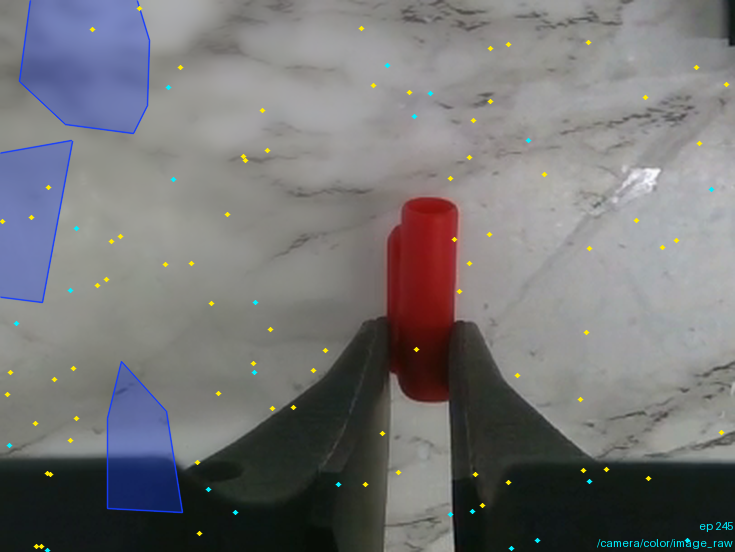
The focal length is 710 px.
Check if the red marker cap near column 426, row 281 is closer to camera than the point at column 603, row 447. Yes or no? Yes.
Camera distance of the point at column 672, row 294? Maybe 16.9 cm.
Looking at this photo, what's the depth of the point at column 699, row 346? 17.6 cm from the camera.
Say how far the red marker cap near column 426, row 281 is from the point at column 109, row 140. My estimate is 6.9 cm.
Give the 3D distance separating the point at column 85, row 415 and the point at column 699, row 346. approx 15.0 cm
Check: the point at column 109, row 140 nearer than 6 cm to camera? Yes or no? No.
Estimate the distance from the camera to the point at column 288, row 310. Roughly 16.3 cm.
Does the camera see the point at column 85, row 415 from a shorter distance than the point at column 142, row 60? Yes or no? No.
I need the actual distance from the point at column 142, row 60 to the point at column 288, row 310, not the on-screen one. My estimate is 6.0 cm.
